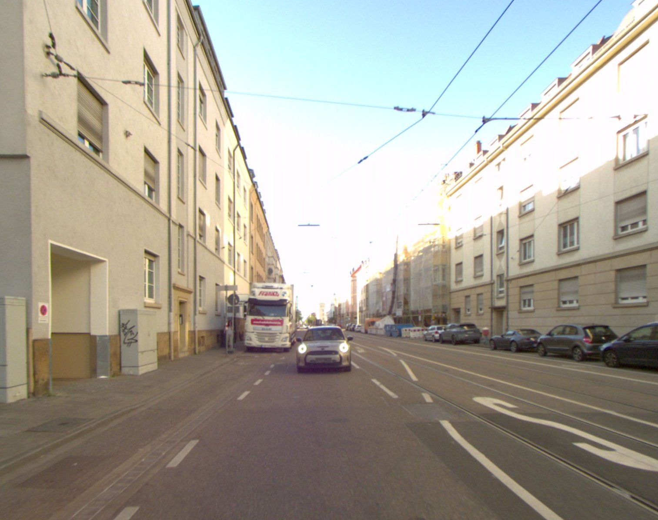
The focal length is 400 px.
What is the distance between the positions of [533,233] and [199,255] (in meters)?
21.1

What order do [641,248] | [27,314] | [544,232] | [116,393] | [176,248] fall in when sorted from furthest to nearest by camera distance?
[544,232]
[641,248]
[176,248]
[116,393]
[27,314]

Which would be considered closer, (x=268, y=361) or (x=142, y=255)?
(x=142, y=255)

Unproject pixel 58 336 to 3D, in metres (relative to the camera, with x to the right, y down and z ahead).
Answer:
(-7.04, 1.97, 9.60)

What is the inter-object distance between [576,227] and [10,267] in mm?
25657

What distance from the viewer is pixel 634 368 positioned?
14.2 meters

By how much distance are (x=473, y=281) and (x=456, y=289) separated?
360 cm

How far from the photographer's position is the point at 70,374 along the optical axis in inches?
394

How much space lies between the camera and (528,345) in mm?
20617

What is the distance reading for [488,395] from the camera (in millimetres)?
8451

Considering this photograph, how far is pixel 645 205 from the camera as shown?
758 inches

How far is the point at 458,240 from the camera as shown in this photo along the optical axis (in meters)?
40.2

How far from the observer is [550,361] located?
1686cm

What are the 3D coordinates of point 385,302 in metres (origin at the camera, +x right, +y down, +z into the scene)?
(8.67, 7.02, 63.32)

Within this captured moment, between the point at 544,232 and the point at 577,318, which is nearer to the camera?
the point at 577,318

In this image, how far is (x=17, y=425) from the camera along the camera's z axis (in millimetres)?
5471

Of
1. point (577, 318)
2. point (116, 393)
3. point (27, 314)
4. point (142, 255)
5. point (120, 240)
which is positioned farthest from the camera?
point (577, 318)

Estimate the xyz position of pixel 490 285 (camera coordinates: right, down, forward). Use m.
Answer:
(12.66, 2.19, 32.54)

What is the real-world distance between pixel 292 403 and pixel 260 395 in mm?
1511

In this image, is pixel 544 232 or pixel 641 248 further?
pixel 544 232

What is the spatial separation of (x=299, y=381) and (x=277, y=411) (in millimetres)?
3971

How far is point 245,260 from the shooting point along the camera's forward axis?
3472 cm

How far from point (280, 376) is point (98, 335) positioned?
5.33 meters
